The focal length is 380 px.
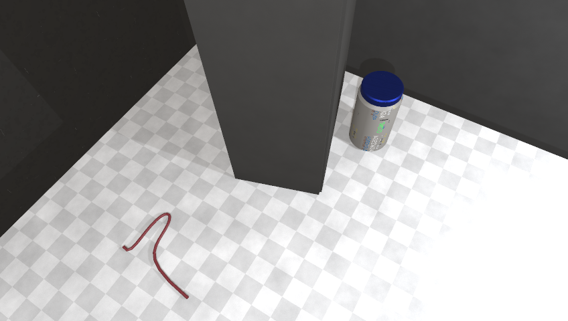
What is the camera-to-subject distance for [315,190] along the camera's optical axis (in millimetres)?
646

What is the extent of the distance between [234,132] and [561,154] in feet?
2.58

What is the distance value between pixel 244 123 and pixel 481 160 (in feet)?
1.47

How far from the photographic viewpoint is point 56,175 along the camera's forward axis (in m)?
0.86

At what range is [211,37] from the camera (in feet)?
1.30

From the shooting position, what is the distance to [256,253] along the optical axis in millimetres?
604

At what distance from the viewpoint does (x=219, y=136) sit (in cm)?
72.5

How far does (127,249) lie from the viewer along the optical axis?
608 mm

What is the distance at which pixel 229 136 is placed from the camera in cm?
55.9

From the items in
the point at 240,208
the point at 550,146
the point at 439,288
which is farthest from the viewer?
the point at 550,146

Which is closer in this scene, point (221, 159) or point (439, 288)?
point (439, 288)

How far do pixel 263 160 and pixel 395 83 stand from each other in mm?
241

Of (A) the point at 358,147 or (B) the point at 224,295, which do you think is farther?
(A) the point at 358,147

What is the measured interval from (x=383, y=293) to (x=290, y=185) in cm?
22.5

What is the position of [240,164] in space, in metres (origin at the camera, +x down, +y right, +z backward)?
(0.007, -0.073, -0.627)

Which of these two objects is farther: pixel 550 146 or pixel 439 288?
pixel 550 146

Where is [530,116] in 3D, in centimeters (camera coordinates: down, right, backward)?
(-9.8, 55.0, -83.8)

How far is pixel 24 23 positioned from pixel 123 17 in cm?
21.6

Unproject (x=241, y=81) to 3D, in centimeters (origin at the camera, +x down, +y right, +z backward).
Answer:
(-9.4, -5.1, -44.7)

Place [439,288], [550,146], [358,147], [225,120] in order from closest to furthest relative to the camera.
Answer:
[225,120] → [439,288] → [358,147] → [550,146]

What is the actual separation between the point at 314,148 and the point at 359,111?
0.14 metres

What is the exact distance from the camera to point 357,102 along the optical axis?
0.62 meters

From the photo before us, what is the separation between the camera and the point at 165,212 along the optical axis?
0.65 metres
